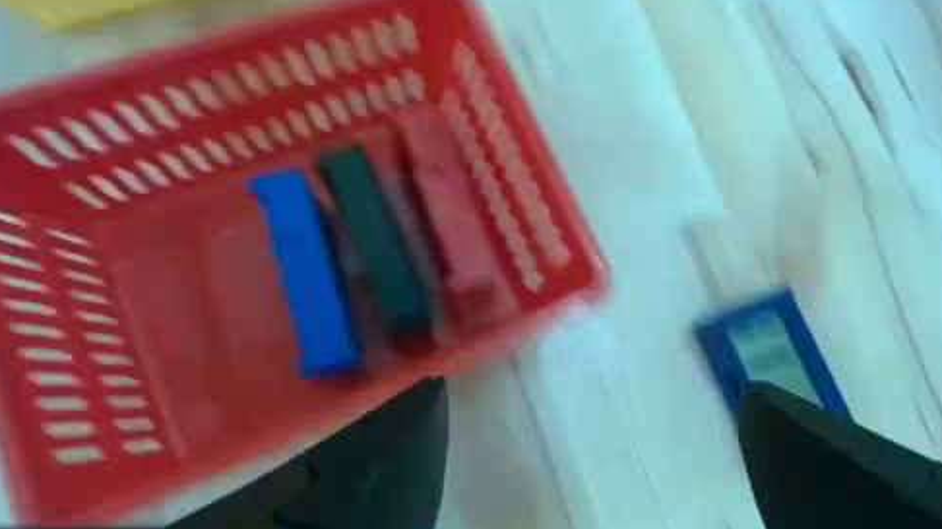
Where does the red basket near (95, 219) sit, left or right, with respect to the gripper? Left.
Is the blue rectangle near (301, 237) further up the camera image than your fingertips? Yes.
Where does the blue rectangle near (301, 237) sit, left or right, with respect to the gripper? Left.
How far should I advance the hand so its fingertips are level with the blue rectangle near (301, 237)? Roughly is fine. 0.08 metres.
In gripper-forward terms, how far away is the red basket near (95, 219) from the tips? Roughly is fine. 0.11 metres.
